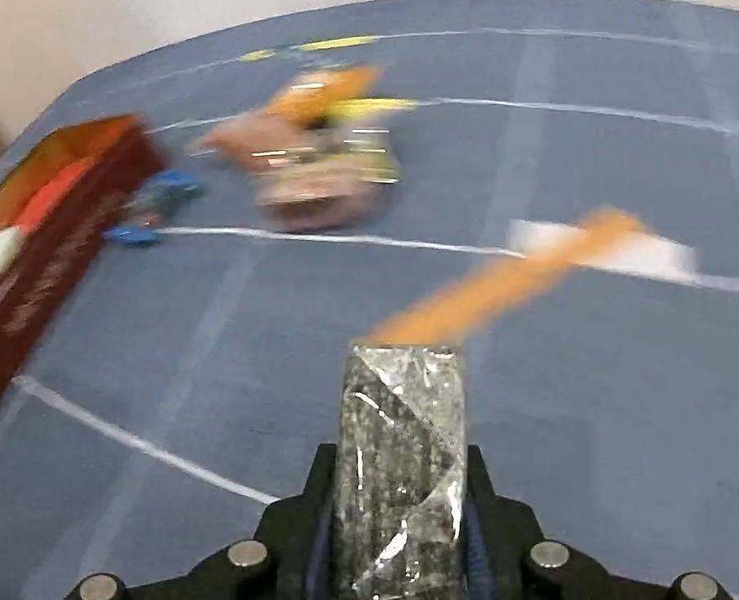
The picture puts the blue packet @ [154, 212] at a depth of 302 millimetres.
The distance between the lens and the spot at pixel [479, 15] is 388 millimetres.
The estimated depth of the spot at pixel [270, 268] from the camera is 242 millimetres.
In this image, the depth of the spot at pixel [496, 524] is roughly 84 millimetres.
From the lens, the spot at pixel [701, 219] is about 191 millimetres away.
